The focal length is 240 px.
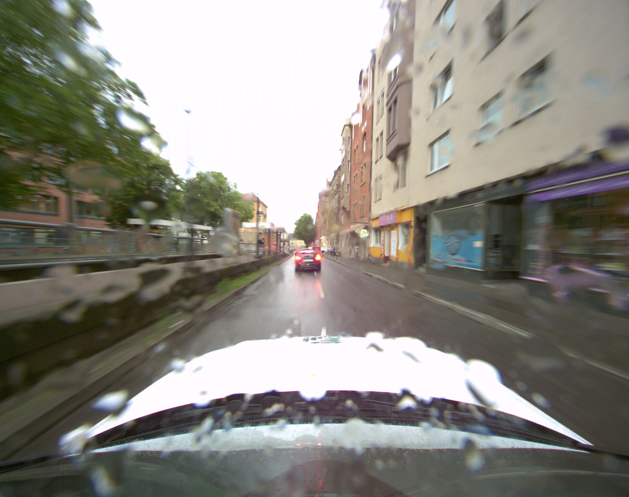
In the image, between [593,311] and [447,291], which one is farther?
[447,291]

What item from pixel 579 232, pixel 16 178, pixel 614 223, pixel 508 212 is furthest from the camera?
pixel 16 178

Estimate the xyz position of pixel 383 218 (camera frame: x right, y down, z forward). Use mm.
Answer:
(4736, -2078, 17282)

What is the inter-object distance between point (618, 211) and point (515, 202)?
8.72 ft

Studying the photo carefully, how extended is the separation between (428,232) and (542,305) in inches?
252

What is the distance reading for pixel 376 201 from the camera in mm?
20839

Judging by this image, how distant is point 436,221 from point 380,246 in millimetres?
7295

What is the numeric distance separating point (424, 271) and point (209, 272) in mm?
10354

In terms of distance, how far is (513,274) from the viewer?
8.32m

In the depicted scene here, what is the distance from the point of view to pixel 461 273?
9089mm

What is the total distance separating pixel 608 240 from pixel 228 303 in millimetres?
9316

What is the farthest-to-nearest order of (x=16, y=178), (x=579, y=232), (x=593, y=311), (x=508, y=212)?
1. (x=16, y=178)
2. (x=508, y=212)
3. (x=579, y=232)
4. (x=593, y=311)

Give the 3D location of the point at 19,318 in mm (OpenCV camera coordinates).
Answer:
(-3018, 704, 2368)

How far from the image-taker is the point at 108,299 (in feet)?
10.9

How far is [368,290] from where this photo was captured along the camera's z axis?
28.7ft

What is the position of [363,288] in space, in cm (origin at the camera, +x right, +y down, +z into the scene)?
(172, 160, 911)

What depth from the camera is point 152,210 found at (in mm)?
27647

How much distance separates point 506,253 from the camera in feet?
33.7

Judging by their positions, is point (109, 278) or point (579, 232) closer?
point (109, 278)

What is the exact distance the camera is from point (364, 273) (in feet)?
46.1

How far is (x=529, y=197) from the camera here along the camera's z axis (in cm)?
641

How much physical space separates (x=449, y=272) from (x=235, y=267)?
875 cm

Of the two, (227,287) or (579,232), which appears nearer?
(579,232)
